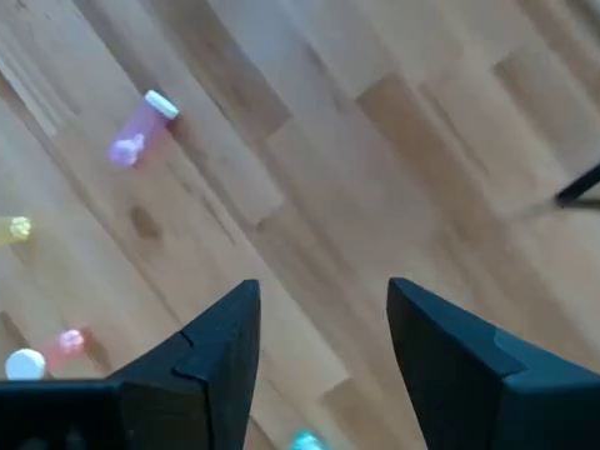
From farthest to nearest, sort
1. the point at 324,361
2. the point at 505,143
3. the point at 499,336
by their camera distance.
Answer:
the point at 324,361 → the point at 505,143 → the point at 499,336

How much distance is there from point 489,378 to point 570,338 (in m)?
0.310

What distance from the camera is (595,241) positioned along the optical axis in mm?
304

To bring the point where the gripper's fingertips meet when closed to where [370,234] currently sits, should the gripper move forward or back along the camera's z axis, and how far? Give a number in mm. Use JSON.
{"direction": "forward", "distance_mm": 211}

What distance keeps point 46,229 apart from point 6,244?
43 millimetres

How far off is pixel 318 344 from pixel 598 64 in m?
0.297

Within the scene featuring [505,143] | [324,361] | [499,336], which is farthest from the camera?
[324,361]

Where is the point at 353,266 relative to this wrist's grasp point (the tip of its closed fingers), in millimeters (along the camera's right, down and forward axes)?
(34, 15, 214)

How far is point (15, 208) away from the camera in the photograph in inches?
13.77

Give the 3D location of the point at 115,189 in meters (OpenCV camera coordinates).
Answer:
(-0.157, -0.030, 0.339)

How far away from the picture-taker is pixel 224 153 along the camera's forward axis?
328mm

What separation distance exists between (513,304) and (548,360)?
0.919 ft

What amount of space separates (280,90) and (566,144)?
0.720 feet

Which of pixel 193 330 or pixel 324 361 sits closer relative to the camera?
pixel 193 330

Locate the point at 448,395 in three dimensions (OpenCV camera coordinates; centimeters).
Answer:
(2.8, 3.2, 7.5)

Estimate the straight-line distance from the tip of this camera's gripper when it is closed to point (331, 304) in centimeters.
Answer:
22.3

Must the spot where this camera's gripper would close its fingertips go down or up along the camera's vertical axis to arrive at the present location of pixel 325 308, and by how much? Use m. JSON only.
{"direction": "down", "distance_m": 0.048}

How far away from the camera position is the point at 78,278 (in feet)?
1.140

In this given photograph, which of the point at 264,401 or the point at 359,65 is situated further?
the point at 264,401

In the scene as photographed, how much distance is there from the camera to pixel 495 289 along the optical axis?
12.32 inches

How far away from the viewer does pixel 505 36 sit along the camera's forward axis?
30.1cm

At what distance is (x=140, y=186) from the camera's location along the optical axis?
337mm

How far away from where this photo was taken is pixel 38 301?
353mm

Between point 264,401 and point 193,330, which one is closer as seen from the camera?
point 193,330

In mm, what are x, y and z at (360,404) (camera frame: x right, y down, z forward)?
(49, 146, 329)

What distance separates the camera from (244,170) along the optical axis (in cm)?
32.7

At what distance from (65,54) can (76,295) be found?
0.208 metres
